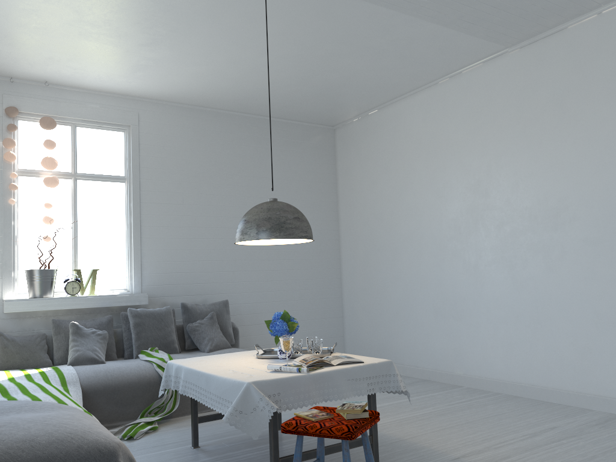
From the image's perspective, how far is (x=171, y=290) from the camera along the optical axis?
6.75 m

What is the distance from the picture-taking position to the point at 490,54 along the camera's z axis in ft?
19.2

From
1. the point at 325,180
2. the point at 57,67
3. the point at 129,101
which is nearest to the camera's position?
the point at 57,67

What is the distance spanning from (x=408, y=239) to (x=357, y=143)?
5.84 ft

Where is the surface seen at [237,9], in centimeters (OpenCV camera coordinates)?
(-61, -202, 467)

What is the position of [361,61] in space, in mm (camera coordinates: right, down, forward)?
(586, -1979, 5875)

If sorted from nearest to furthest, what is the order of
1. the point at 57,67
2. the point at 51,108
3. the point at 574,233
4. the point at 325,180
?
the point at 574,233 < the point at 57,67 < the point at 51,108 < the point at 325,180

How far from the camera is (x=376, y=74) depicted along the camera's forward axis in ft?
20.6

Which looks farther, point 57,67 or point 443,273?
point 443,273

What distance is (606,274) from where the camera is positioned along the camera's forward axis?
484 cm

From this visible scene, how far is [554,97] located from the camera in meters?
5.27

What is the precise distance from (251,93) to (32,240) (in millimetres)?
3111

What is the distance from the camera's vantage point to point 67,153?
20.6 feet

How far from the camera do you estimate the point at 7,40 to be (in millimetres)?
5049

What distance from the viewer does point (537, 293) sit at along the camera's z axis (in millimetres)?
5414

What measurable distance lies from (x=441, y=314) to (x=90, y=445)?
181 inches

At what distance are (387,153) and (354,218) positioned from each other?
1137 mm

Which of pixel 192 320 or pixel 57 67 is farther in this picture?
pixel 192 320

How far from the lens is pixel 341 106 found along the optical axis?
24.2 ft

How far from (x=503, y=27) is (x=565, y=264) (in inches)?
93.9

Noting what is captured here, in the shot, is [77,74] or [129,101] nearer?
[77,74]

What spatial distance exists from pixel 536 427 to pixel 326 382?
2.17 meters

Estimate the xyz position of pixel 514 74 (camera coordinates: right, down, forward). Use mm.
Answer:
(2186, -1759, 5659)
